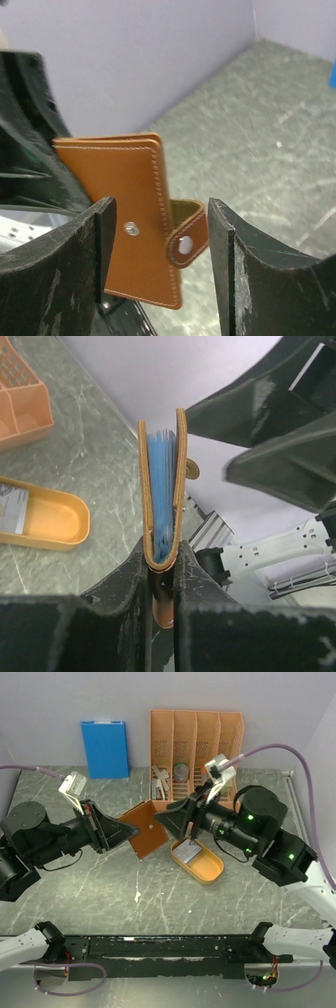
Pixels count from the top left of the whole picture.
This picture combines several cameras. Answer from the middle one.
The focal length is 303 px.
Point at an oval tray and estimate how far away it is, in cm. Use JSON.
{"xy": [52, 525], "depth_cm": 55.1}
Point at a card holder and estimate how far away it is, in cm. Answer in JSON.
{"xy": [164, 497], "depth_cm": 11.4}
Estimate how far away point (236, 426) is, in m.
0.206
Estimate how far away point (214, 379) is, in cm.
72.8
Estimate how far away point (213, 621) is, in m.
0.032
